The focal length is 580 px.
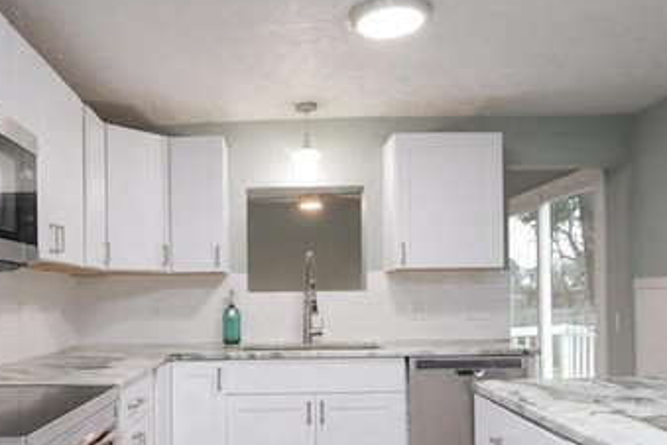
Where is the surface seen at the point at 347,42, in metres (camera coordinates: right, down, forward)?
(0.04, -0.76, 2.64)

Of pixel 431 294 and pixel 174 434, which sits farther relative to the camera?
pixel 431 294

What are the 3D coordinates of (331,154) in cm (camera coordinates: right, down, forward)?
(-3, -41, 377)

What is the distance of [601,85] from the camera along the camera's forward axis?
135 inches

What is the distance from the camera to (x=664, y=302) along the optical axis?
3.60m

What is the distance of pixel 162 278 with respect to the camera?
3.56 metres

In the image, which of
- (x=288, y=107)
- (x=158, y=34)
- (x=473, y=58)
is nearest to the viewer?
(x=158, y=34)

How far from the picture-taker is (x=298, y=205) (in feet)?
12.3

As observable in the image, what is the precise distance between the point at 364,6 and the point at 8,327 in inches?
79.4

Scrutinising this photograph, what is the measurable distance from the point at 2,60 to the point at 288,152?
6.74 ft

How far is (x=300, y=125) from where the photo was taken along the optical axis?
3767 millimetres

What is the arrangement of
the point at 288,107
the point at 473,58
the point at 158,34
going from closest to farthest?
the point at 158,34, the point at 473,58, the point at 288,107

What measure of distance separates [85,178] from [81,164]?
0.24 feet

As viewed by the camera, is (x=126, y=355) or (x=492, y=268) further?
(x=492, y=268)

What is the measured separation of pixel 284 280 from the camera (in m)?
3.65

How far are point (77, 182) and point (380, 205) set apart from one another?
188 cm

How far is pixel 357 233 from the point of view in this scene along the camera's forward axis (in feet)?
12.4

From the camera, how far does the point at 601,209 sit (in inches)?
165

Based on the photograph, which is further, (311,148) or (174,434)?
(311,148)

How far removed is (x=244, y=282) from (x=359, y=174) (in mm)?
987

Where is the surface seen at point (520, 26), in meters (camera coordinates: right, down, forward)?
(0.74, -0.78, 2.62)

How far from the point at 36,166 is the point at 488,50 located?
2011mm

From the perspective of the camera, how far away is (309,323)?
3517 mm
